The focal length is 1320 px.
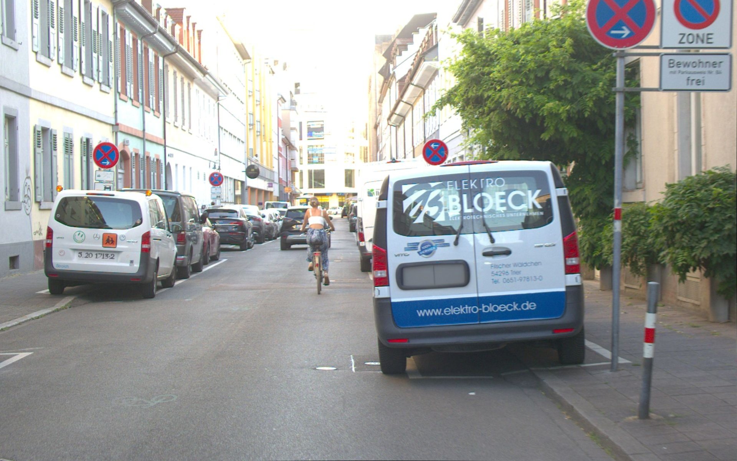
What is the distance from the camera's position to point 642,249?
17.9m

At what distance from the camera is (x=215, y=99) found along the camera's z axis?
68.8 m

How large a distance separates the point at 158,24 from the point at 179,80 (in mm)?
8802

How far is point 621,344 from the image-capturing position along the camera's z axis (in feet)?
44.3

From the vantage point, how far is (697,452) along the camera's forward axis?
7799 mm

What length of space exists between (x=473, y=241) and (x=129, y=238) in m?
12.4

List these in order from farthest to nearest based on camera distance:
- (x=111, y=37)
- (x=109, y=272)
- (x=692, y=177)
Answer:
(x=111, y=37)
(x=109, y=272)
(x=692, y=177)

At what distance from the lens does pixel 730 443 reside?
7993mm

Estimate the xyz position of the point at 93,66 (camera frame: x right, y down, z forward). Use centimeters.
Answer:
(-748, -434, 3606)

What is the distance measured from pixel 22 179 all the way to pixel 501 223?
1978 cm

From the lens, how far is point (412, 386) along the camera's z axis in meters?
11.3

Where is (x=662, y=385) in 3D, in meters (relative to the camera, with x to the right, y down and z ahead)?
(2.38, 1.27, 10.57)

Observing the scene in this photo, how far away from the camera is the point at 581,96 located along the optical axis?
19468mm

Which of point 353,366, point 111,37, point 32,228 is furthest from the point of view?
point 111,37

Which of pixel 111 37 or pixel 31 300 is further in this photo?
pixel 111 37

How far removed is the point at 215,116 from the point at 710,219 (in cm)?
5585

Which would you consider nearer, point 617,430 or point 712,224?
point 617,430

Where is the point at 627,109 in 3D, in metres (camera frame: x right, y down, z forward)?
(3.92, -1.74, 19.74)

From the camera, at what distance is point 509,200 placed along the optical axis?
1118cm

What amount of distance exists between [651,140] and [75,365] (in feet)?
34.3

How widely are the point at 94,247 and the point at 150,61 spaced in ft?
81.5

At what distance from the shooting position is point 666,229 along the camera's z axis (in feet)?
48.8

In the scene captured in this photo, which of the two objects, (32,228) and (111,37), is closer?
(32,228)
